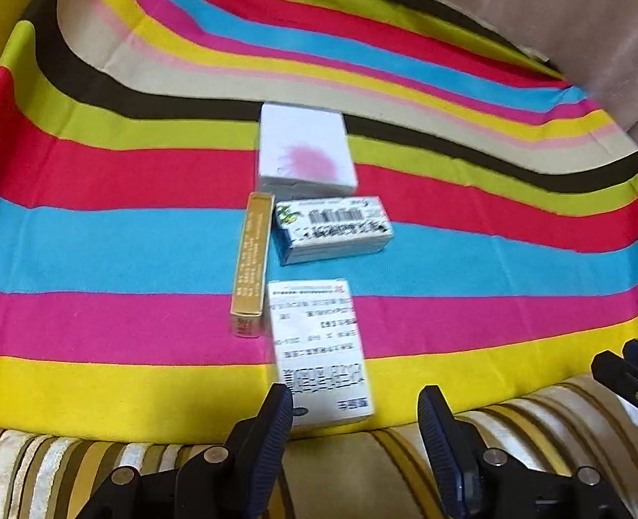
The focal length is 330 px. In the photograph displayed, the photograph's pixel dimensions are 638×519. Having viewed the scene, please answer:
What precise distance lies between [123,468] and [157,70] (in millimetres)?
364

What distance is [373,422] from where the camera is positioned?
0.548ft

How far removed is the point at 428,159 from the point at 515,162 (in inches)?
7.54

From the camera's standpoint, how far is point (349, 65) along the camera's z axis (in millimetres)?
419

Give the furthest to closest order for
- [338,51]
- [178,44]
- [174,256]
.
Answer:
[338,51]
[178,44]
[174,256]

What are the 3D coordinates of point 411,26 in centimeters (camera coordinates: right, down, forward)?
(14.7, -42.4, 46.8)

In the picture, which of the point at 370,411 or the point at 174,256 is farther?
the point at 174,256

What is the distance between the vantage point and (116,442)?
0.415 feet

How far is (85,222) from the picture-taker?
18.4cm

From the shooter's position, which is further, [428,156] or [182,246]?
[428,156]

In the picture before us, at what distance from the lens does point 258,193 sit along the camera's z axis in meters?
0.193

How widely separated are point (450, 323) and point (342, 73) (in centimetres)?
35.3

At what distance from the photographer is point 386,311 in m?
0.207

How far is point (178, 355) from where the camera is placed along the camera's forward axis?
0.523 feet

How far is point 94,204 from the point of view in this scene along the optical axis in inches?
7.59

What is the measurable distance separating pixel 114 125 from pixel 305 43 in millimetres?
319

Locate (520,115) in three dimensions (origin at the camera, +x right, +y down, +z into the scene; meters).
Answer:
(0.363, -0.285, 0.495)

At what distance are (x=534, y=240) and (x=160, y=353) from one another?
14.37 inches

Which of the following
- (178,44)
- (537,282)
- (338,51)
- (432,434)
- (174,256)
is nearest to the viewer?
(432,434)

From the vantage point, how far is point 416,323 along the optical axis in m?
0.209

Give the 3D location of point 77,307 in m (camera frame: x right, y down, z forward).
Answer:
(-0.143, 0.022, 0.155)

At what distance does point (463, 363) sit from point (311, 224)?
5.34 inches

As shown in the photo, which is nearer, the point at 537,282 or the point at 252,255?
the point at 252,255
